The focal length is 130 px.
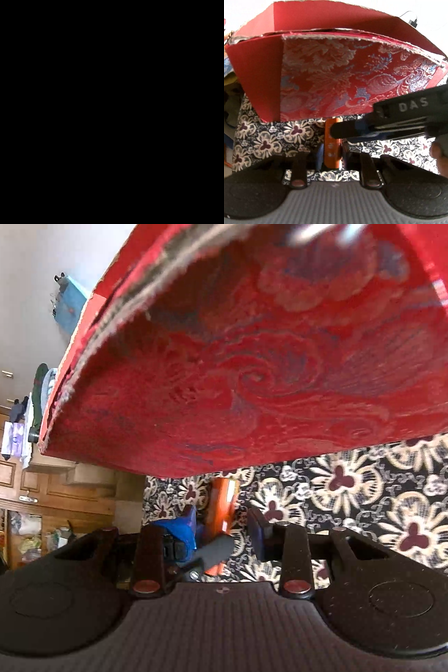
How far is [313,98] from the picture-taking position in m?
0.144

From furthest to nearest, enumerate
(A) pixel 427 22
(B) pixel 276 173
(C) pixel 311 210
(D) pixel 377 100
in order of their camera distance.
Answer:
(A) pixel 427 22 > (D) pixel 377 100 > (B) pixel 276 173 > (C) pixel 311 210

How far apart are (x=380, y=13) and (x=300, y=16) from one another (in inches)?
7.05

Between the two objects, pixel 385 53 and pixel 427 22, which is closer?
pixel 385 53

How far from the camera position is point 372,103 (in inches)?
7.14

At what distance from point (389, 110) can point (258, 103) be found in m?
0.136

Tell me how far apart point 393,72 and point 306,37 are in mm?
101

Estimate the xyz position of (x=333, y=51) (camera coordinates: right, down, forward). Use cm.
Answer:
(-0.2, -4.8, 9.4)

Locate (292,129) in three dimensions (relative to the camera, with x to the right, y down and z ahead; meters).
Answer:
(-0.062, 0.025, 0.173)

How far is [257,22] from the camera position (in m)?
0.111

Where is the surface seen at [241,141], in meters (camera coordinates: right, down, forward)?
(-0.138, 0.043, 0.147)

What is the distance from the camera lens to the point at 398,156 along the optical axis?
6.92 inches

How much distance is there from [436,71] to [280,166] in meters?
0.219

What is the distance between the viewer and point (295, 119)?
0.572ft

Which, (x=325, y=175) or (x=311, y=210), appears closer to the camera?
(x=311, y=210)

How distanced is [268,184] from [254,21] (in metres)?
0.165

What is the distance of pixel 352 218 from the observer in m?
0.037

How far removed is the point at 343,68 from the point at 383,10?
0.702 metres

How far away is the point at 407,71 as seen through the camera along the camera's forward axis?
13.2 centimetres

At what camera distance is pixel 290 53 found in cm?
8.6

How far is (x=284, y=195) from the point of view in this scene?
48 mm

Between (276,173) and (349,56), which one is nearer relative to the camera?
(276,173)

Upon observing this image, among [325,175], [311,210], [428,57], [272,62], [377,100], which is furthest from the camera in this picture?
[377,100]
